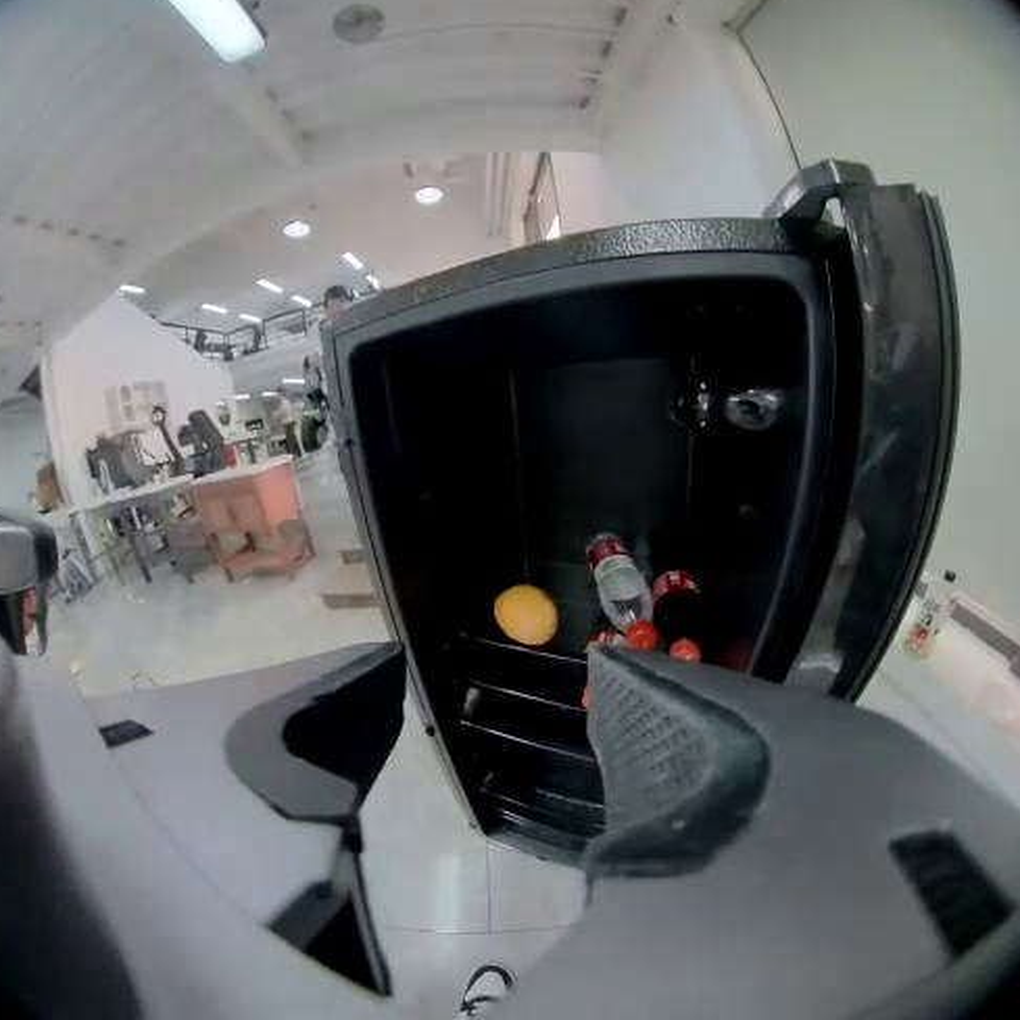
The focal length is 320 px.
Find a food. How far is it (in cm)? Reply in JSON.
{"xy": [524, 610], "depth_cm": 36.4}
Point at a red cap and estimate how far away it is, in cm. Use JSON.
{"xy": [641, 637], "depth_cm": 31.3}
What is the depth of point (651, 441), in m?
0.452
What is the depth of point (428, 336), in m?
0.249
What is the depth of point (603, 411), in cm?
46.9
